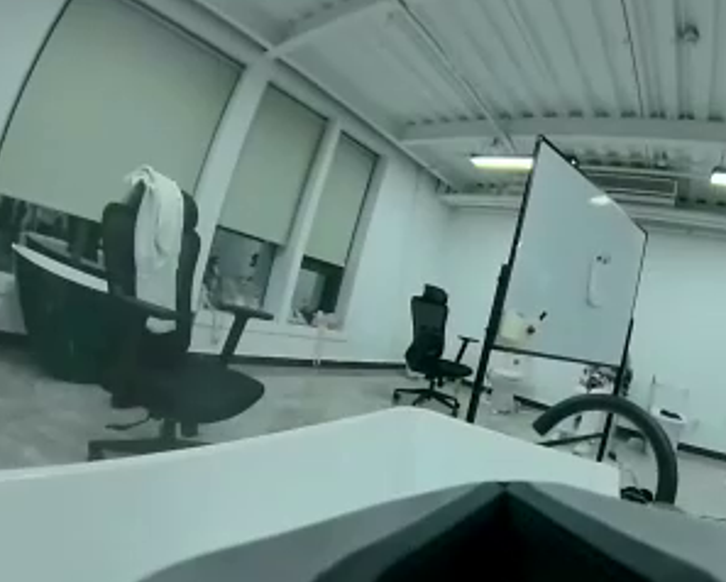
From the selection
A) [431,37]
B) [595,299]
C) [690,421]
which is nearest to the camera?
[595,299]

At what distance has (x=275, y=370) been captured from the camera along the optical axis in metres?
3.489

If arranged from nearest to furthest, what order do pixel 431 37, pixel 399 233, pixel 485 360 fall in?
pixel 485 360
pixel 431 37
pixel 399 233

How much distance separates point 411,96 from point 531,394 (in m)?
3.407

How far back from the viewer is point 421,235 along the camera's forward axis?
4.591 m

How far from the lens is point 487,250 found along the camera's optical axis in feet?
13.904

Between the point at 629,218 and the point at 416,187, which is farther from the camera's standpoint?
the point at 416,187

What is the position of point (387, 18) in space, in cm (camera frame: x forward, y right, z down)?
(231.8, 4.8, -191.2)

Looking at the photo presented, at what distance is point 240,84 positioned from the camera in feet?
9.802

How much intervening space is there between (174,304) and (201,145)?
1.964 metres

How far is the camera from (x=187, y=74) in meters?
2.760

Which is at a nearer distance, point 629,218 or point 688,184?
point 629,218

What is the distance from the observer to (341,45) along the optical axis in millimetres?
2821

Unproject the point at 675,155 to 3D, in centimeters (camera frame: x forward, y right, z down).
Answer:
(234.8, 265.5, -127.6)

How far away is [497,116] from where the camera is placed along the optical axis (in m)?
3.056

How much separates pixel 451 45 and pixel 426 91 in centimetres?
70.0

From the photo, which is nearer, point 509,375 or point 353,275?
point 509,375

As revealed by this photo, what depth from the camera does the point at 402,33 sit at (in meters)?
2.416

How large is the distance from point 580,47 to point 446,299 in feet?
7.750

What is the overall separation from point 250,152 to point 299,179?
0.533 m

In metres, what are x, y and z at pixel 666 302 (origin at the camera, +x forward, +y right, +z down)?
(2.838, 2.979, 0.109)

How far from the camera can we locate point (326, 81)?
10.596 feet

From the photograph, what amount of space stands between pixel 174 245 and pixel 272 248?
2.172 metres
